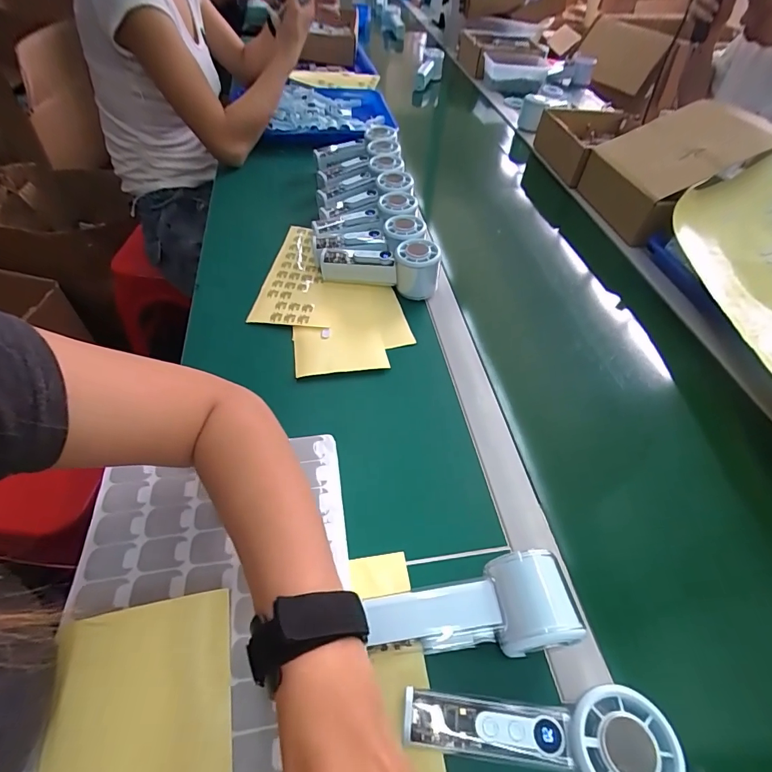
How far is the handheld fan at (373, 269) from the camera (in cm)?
56.3
